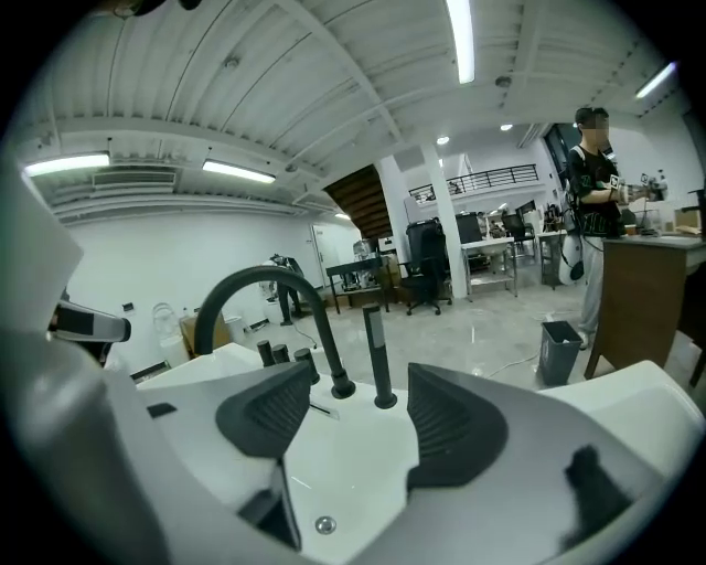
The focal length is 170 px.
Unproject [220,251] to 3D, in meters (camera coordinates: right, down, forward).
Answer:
(-2.749, -0.625, 2.782)

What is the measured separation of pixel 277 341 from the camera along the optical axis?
7.701ft

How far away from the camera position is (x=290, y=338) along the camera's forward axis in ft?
7.877

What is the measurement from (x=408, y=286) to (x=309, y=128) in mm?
2787

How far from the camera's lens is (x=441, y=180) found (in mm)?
2225

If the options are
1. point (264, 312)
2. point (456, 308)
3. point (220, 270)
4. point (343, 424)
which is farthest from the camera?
point (264, 312)

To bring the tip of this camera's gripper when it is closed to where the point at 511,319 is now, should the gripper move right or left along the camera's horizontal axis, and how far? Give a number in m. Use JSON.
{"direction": "right", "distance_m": 1.637}

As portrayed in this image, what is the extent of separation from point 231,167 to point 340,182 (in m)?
2.446

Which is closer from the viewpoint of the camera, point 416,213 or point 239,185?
point 239,185

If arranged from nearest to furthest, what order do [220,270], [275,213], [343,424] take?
[343,424] < [220,270] < [275,213]

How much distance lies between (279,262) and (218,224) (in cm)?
161.4

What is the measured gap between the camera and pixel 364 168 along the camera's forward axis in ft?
10.770

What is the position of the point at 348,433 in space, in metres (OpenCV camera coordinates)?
(-0.019, 0.312, 0.277)

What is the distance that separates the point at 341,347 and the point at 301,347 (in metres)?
0.581

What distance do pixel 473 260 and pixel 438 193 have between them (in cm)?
138.3

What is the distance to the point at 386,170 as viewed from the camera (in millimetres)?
3206

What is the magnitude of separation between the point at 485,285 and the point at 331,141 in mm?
3758

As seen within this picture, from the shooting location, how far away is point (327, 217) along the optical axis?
568.1 cm

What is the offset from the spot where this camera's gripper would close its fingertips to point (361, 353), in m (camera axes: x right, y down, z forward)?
(0.048, 0.665, 1.496)

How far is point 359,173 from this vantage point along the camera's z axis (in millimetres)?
3384

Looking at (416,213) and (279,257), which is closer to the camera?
(279,257)

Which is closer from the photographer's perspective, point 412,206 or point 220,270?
point 220,270

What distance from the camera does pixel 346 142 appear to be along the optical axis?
2.452 meters

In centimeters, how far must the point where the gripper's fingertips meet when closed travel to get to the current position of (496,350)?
155.8

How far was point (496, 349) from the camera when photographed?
3.508 ft

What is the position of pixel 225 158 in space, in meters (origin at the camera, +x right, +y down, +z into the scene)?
(-2.082, -1.962, 1.875)

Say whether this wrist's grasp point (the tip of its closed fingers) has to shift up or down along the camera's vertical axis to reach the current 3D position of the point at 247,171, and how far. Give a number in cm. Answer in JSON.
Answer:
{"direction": "up", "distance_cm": 173.3}
